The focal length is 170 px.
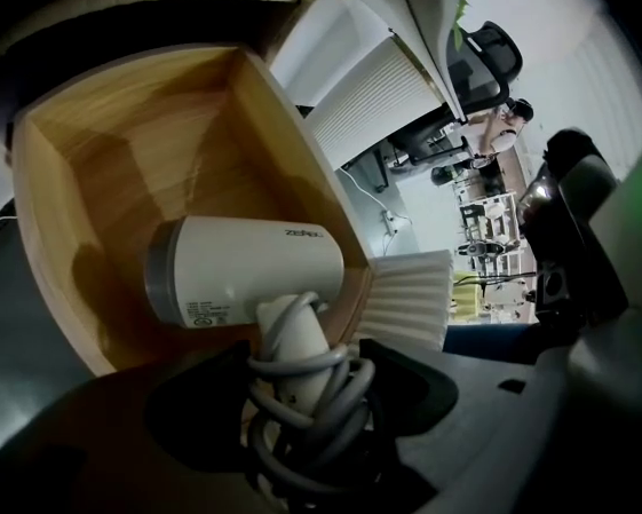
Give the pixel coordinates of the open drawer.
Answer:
(89, 164)

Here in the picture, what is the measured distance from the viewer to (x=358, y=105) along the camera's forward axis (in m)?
0.475

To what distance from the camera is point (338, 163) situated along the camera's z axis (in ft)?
2.546

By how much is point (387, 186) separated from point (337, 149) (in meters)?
0.699

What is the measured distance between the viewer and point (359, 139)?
59.6 centimetres

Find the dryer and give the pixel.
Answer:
(246, 271)

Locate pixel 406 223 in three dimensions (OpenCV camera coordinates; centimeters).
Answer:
(81.2, -31.4, 154.4)

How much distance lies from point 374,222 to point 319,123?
2.513 feet

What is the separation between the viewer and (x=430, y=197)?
10.467 ft

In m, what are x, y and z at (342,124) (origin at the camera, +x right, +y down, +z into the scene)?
(0.091, -0.517, 0.579)

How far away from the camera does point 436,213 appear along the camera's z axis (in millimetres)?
3311

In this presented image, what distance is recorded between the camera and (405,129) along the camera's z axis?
2.318 ft

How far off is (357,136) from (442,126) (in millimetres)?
483

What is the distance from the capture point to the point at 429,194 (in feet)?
10.356

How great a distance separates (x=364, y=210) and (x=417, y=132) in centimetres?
57.3

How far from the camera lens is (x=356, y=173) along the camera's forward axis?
3.710 feet
